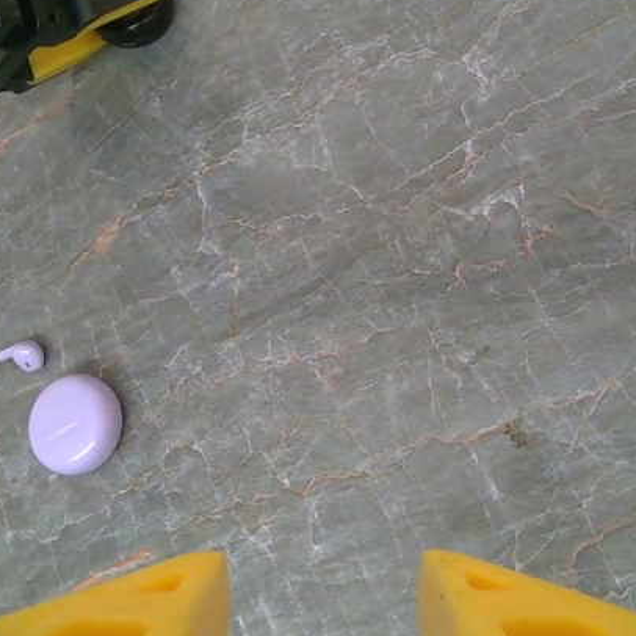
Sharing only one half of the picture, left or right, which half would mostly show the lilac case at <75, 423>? left
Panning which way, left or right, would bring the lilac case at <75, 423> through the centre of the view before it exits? left
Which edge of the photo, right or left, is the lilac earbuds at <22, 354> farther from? right
